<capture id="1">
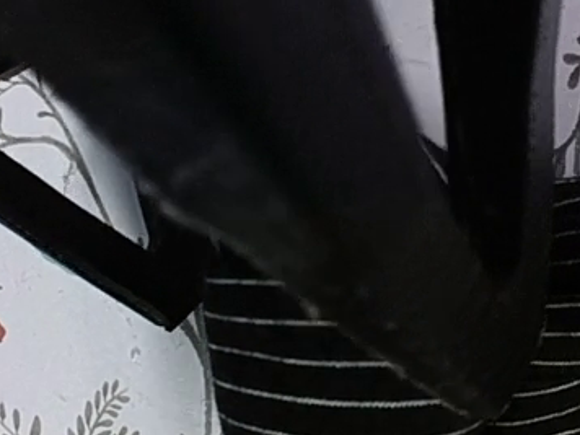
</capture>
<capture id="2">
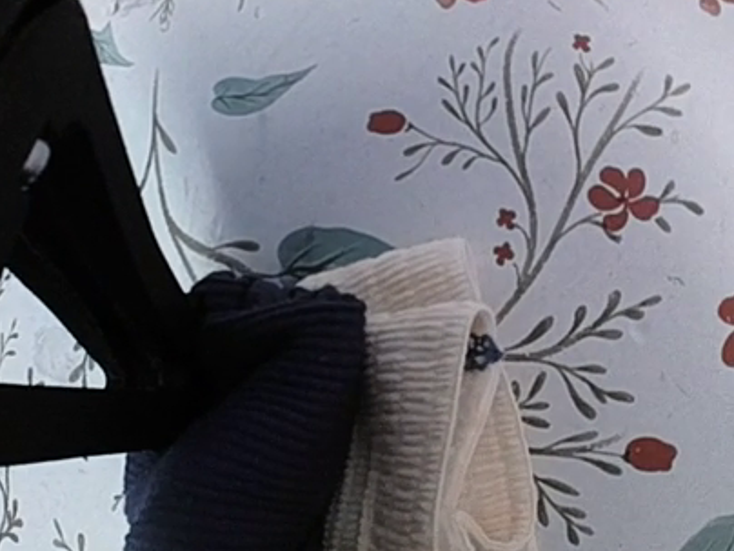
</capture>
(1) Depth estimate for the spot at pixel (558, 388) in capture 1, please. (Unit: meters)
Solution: 0.090 m
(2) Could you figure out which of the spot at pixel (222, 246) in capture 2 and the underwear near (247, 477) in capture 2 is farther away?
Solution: the spot at pixel (222, 246) in capture 2
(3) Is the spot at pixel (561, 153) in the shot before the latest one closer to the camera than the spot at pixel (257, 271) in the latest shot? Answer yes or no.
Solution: yes
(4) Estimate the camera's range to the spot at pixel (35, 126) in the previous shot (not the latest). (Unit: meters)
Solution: 0.133 m
